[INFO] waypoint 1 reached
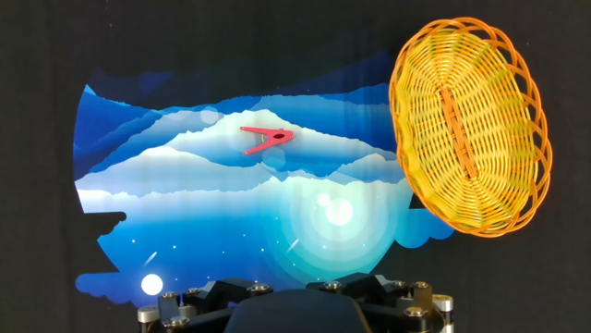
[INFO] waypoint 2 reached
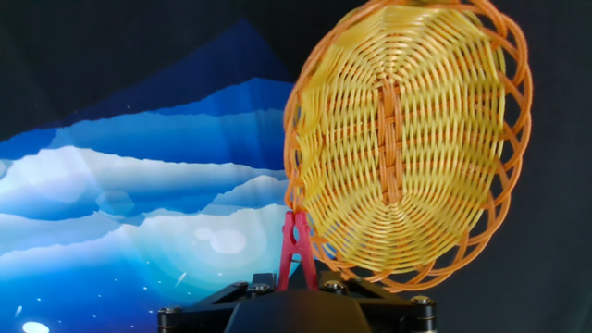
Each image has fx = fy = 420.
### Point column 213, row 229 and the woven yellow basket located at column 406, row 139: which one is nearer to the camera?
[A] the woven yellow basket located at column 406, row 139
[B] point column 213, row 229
A

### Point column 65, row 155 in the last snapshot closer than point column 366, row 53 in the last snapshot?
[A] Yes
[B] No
B

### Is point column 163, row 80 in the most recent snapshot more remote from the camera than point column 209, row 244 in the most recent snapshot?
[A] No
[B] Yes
A

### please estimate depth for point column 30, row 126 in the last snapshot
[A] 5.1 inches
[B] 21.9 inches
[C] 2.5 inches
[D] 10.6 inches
D

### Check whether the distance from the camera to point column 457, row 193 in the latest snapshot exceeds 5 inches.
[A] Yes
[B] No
A

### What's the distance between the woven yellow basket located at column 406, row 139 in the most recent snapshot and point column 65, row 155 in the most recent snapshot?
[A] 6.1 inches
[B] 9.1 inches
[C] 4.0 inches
B

